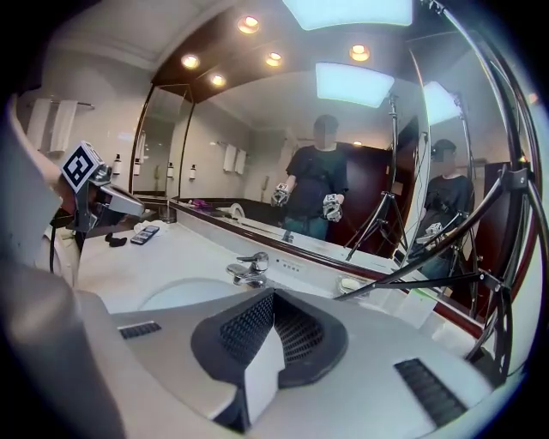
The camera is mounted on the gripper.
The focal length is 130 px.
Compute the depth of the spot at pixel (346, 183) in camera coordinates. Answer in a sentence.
Along the camera's viewing axis, the spot at pixel (346, 183) is 0.925 meters out.
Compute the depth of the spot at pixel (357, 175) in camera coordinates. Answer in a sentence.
Along the camera's viewing axis, the spot at pixel (357, 175) is 1.434 meters out.
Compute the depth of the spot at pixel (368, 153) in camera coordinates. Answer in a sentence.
Along the camera's viewing axis, the spot at pixel (368, 153) is 1.337 meters out.
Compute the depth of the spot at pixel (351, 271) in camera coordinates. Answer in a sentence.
Along the camera's viewing axis, the spot at pixel (351, 271) is 0.357 meters out.
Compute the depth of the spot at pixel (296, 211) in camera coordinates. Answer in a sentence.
Along the camera's viewing axis, the spot at pixel (296, 211) is 1.075 meters out.
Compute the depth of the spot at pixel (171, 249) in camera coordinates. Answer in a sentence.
Along the camera's viewing axis, the spot at pixel (171, 249) is 0.476 meters out.
